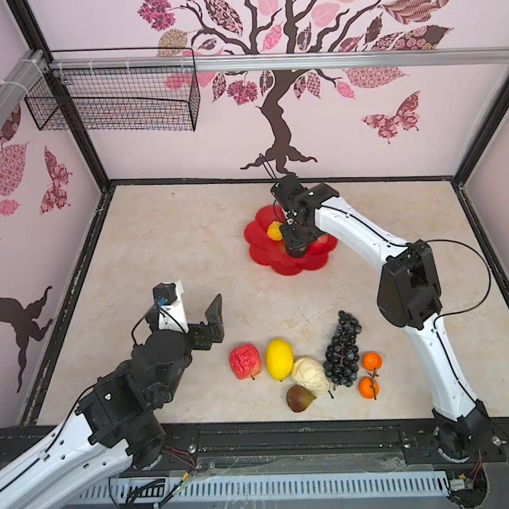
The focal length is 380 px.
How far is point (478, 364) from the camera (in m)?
0.877
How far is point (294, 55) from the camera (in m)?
0.958
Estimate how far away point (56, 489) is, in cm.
55.7
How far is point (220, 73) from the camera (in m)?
1.001
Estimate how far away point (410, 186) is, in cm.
121.7
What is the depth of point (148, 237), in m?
1.096
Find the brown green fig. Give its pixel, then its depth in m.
(299, 398), 0.773 m
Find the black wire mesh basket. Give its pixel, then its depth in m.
(109, 87), 0.952 m
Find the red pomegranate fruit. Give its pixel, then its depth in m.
(246, 361), 0.807 m
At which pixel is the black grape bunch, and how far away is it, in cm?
(341, 357), 84.1 cm
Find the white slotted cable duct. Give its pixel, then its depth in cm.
(432, 488), 71.2 cm
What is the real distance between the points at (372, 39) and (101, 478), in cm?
106.2
